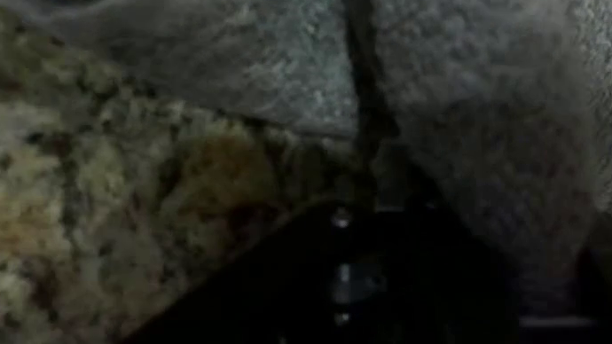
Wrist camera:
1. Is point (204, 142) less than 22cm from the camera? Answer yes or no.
Yes.
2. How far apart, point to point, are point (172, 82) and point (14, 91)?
2.9cm.
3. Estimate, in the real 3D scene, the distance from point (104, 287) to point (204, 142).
3.8cm.
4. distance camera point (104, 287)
14.8cm.
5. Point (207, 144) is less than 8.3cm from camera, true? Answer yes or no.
No.
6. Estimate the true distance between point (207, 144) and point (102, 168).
2.4cm.
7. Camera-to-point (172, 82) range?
13.5cm.
